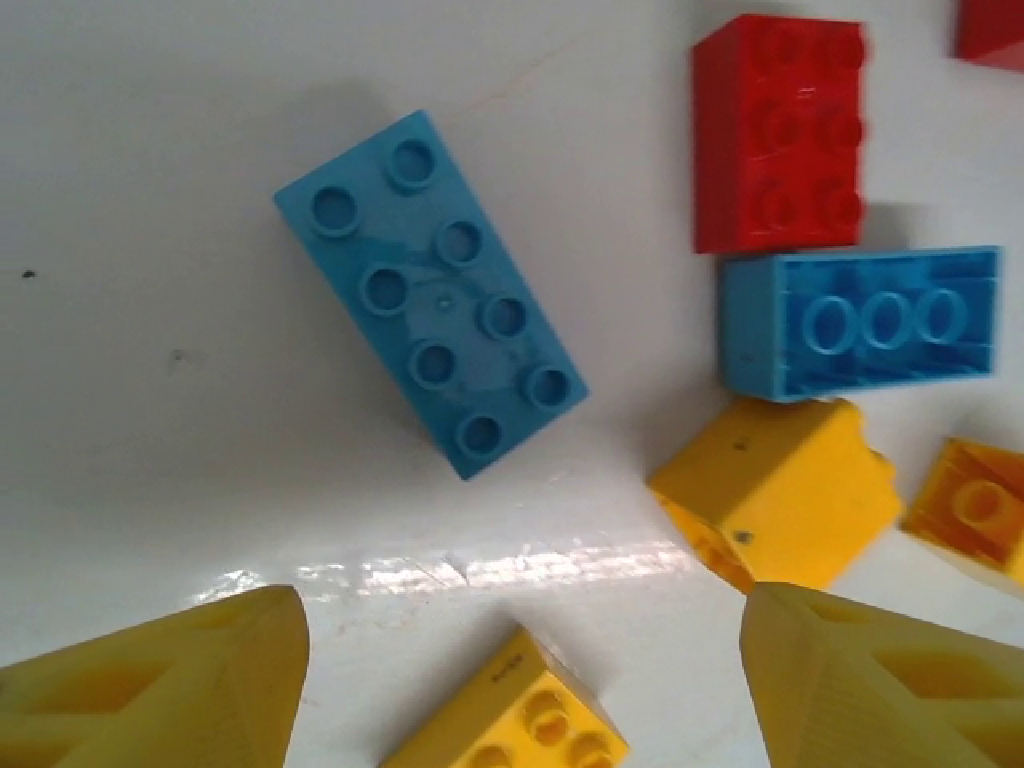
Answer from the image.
Imagine a barrier running down the right edge of the frame. Which would be nearer to it sideways, the yellow brick near (776, 495) or the blue brick near (389, 220)? Format: JSON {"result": "the yellow brick"}
If the arm must approach the yellow brick near (776, 495) from the side without crossing over the blue brick near (389, 220) in the image, should it come from the right or left? Format: JSON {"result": "right"}
